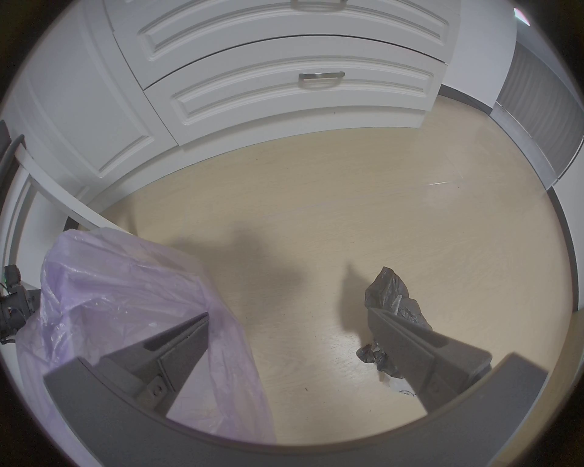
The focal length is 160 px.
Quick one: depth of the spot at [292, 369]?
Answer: Looks like 19.9 centimeters.
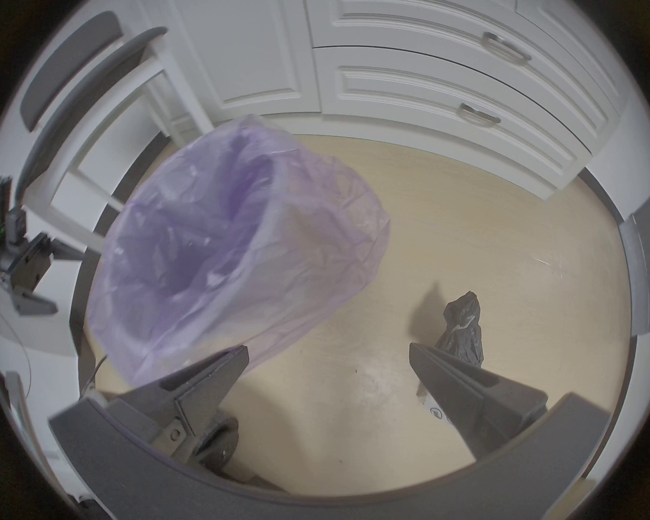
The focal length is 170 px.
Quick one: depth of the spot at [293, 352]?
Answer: Looks like 28.8 centimeters.
